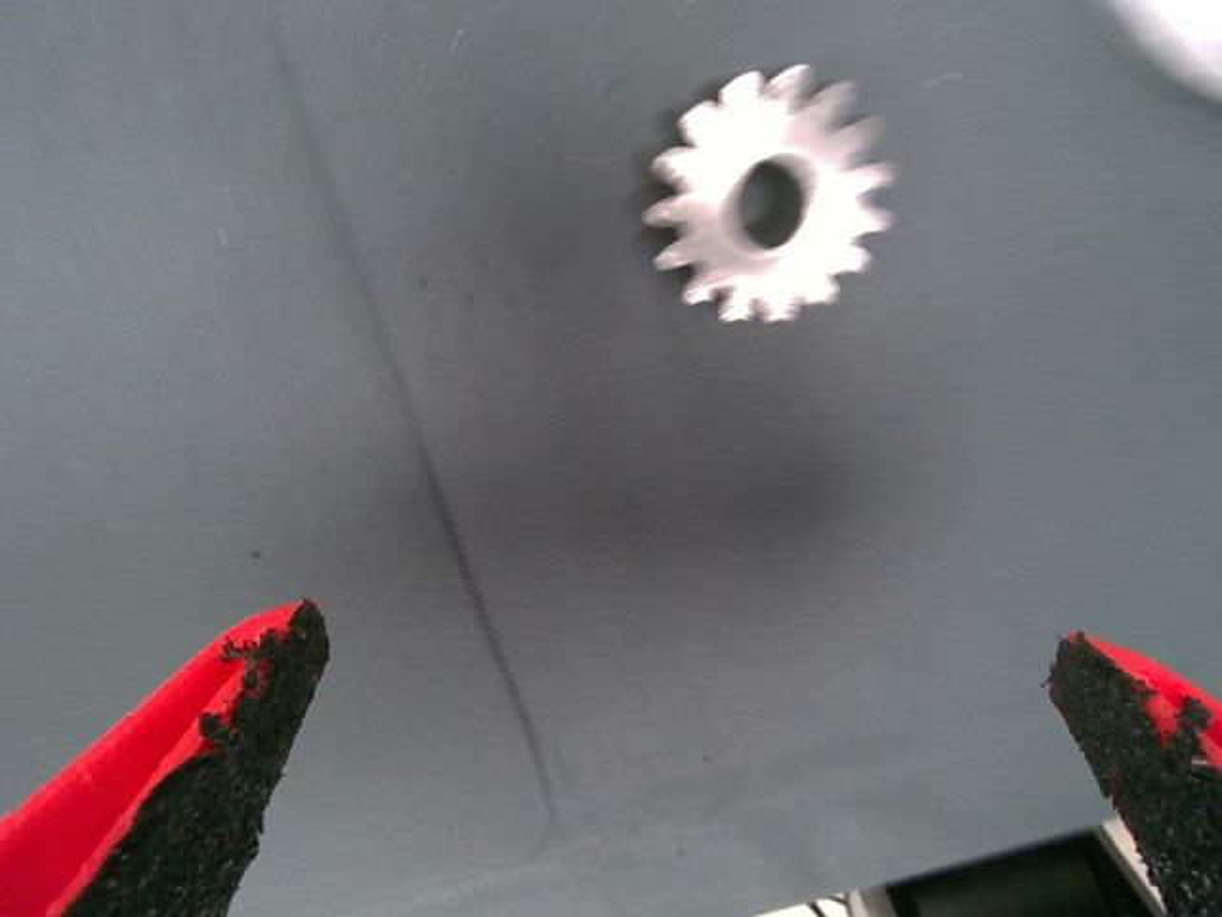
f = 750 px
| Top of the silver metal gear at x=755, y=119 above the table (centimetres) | 2.5 |
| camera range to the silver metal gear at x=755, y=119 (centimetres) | 12.2 |
